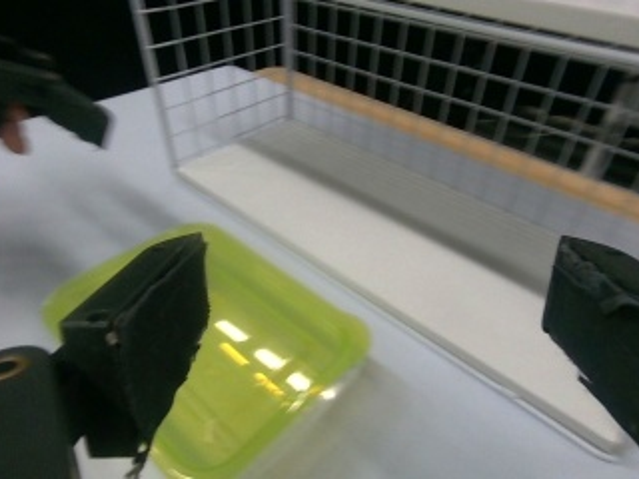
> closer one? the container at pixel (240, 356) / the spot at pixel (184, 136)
container at pixel (240, 356)
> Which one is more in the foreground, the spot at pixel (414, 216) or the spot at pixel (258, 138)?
spot at pixel (414, 216)
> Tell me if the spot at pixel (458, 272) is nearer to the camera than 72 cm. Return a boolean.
True
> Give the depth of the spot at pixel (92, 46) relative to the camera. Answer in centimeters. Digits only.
75.9
